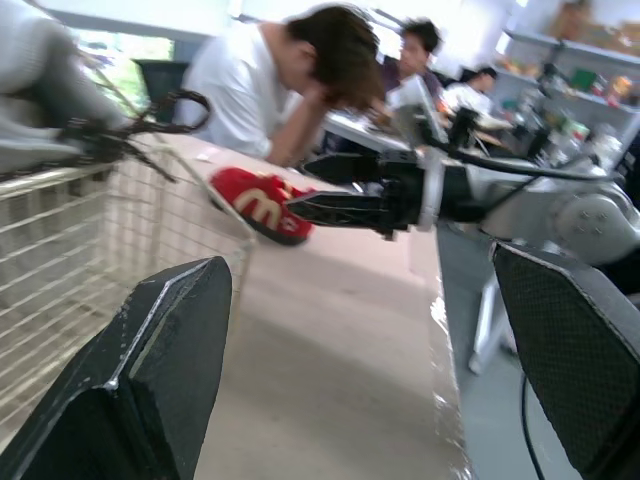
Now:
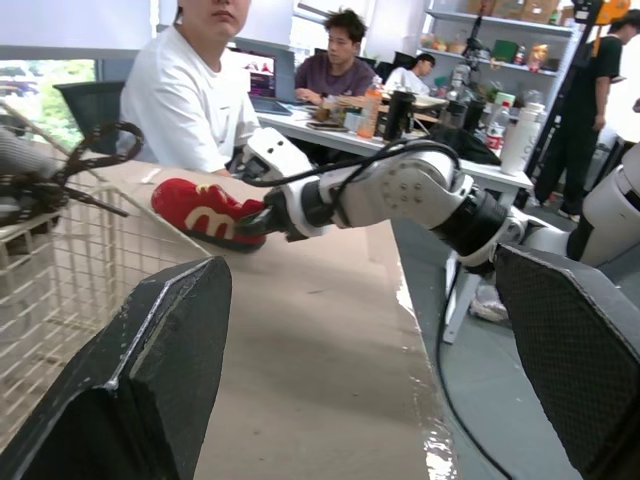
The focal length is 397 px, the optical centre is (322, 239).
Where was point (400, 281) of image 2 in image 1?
[437, 295]
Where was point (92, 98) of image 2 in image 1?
[166, 76]
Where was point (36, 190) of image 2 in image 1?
[99, 139]
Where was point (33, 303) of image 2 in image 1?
[80, 246]
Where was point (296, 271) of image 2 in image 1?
[333, 268]
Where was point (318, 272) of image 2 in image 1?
[355, 272]
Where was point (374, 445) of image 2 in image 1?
[387, 456]
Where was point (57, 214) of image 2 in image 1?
[113, 166]
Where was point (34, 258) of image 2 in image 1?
[87, 203]
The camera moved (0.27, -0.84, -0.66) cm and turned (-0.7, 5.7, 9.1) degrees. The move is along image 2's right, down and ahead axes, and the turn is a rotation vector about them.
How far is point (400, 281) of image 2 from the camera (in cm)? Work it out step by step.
Same point in image 1: (437, 295)
Lens distortion: small
Corrected for the turn = (437, 295) rotated by (0.7, -5.7, -9.1) degrees = (402, 273)
Disparity in y = 273 - 281 = -8 px, too small to triangulate
Depth ≈ 46.0 cm
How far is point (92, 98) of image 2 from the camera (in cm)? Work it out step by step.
Same point in image 1: (166, 76)
Lens distortion: small
Corrected for the turn = (166, 76) rotated by (0.7, -5.7, -9.1) degrees = (92, 94)
Disparity in y = 94 - 98 = -4 px, too small to triangulate
Depth ≈ 104.1 cm
